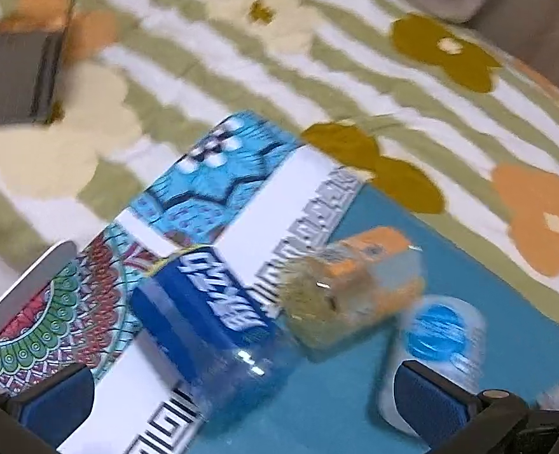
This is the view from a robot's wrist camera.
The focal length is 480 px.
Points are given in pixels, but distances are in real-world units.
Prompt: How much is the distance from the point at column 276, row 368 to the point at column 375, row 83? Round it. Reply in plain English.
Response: 73cm or so.

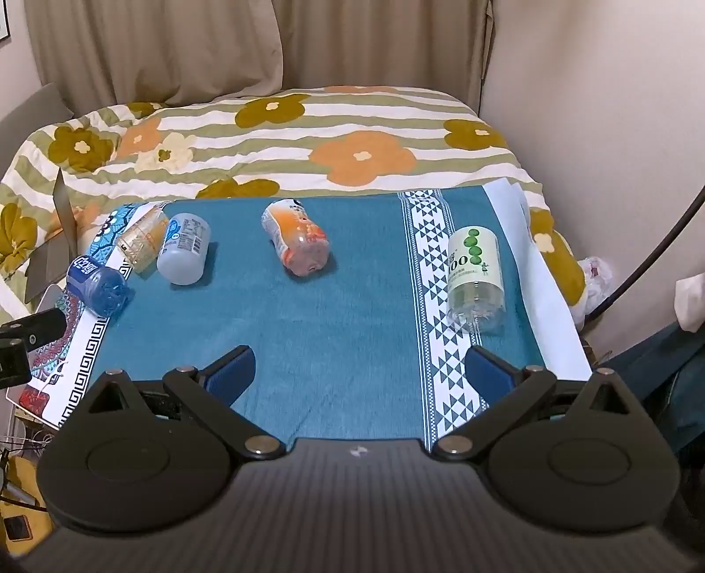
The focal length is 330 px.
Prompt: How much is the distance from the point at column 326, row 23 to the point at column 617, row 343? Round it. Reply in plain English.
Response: 155cm or so.

